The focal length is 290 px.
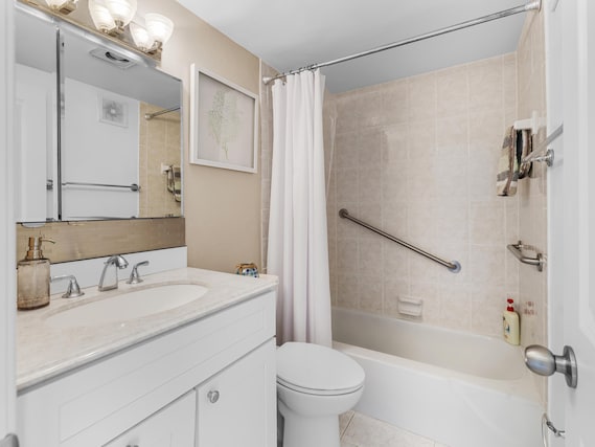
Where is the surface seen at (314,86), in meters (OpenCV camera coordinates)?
(0.10, -0.81, 1.74)

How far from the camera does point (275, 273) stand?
6.13ft

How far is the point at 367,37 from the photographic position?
1733mm

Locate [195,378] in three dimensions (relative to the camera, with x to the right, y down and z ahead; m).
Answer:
(-0.29, 0.44, 0.83)

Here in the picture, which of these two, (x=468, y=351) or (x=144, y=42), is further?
(x=468, y=351)

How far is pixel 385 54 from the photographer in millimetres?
1932

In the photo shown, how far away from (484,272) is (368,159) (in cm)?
119

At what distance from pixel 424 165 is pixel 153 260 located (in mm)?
1932

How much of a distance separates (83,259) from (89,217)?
161 mm

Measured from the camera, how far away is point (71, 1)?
106 cm

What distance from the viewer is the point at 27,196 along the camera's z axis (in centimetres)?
98

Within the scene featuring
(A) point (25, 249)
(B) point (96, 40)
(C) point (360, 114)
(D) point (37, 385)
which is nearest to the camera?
(D) point (37, 385)

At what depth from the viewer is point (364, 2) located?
144 centimetres

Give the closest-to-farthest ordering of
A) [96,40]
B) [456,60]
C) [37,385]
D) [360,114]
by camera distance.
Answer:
[37,385] < [96,40] < [456,60] < [360,114]

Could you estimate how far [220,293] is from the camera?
3.23ft

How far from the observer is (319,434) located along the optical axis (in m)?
1.30

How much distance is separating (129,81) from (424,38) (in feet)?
4.63

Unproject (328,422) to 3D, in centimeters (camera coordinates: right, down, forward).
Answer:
(14, 89, 132)

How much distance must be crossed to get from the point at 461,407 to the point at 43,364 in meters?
1.71

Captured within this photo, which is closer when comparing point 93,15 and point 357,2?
point 93,15

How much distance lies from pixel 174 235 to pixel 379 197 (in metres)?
1.61

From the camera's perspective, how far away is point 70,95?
1.07 m

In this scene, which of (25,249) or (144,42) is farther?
(144,42)
